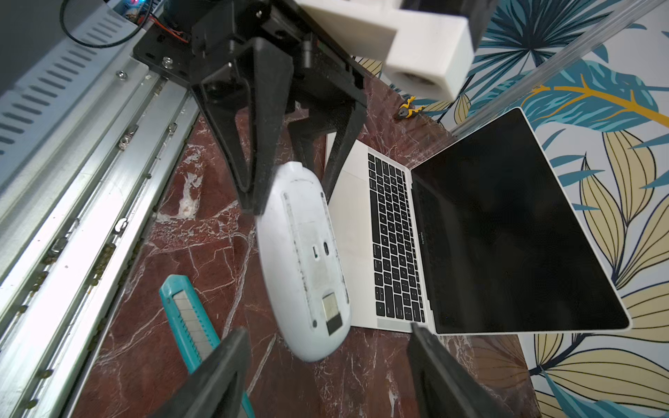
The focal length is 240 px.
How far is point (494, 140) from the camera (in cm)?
38.4
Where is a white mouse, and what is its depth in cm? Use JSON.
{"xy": [300, 263], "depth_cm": 13.1}
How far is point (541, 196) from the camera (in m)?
0.309
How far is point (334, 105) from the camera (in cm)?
17.1
